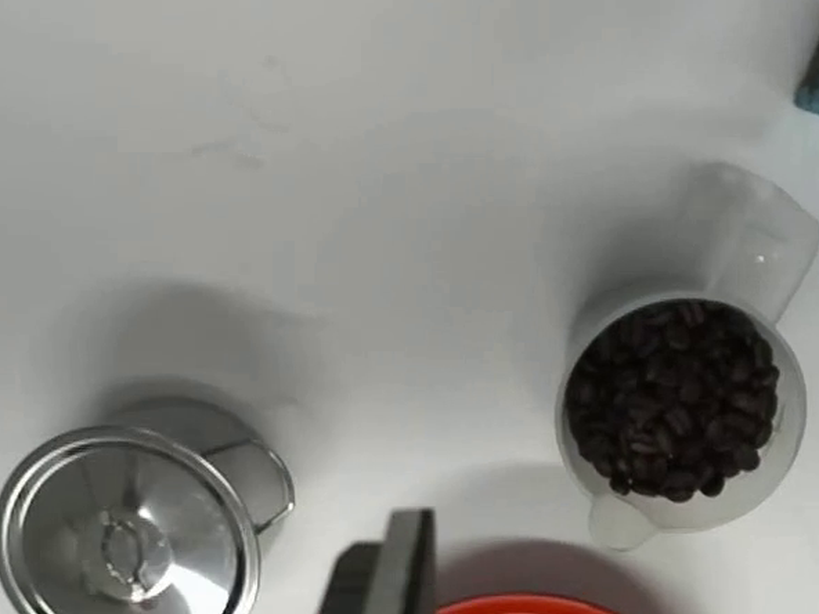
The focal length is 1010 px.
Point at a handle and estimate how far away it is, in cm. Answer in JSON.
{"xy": [255, 444], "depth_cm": 42.5}
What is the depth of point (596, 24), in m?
0.38
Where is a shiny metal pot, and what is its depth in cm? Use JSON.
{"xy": [132, 523], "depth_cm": 37.0}
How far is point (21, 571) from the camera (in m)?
0.37
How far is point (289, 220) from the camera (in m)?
0.40
